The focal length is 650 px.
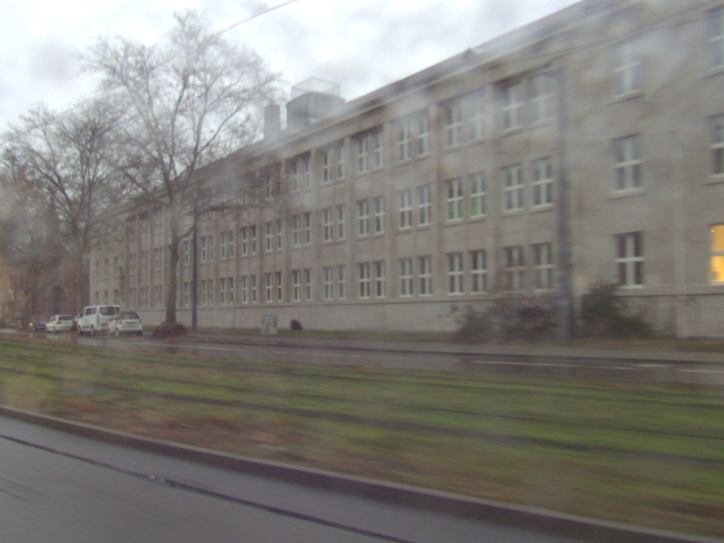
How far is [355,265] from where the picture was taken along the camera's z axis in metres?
37.7

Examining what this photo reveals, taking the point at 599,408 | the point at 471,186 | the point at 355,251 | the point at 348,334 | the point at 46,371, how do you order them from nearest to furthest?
the point at 599,408
the point at 46,371
the point at 471,186
the point at 348,334
the point at 355,251

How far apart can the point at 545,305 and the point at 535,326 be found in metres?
0.82

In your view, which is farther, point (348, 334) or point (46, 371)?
point (348, 334)

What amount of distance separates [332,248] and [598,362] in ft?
74.2

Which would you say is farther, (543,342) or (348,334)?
(348,334)

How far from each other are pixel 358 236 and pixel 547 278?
12.2 metres

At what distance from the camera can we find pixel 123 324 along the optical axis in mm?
38160

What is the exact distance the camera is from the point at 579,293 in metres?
27.0

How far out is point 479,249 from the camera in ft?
103

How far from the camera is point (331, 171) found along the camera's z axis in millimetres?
39575

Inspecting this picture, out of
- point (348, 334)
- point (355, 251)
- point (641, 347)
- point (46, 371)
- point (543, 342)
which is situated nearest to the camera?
point (46, 371)

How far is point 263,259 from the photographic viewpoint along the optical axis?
45199 millimetres

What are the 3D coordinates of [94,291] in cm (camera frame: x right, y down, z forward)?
(-3145, 228, 7284)

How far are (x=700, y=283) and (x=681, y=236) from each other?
3526 mm

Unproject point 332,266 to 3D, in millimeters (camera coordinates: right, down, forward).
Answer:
(-1871, -313, 39375)

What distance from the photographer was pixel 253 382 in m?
11.8

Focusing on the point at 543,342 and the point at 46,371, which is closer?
the point at 46,371

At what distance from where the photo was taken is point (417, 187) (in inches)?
1353

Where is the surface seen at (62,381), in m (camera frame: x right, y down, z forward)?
(-5.73, 2.05, 11.73)

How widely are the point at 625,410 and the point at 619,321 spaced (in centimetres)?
1483

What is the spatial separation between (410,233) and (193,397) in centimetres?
2591

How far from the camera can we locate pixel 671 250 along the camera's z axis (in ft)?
80.9
